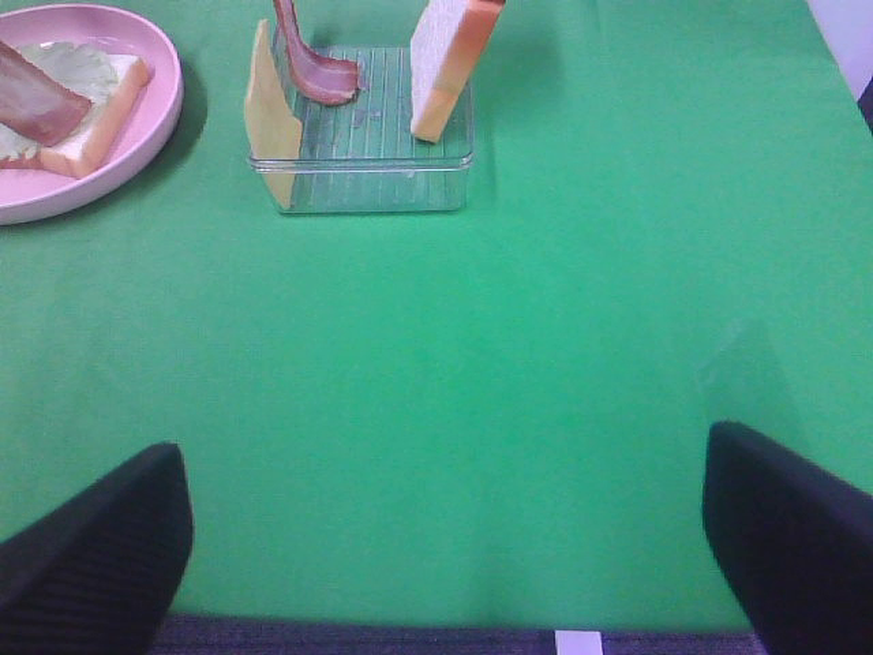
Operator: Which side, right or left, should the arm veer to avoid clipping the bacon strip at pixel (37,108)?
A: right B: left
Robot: A
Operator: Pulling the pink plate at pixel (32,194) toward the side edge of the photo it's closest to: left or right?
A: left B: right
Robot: A
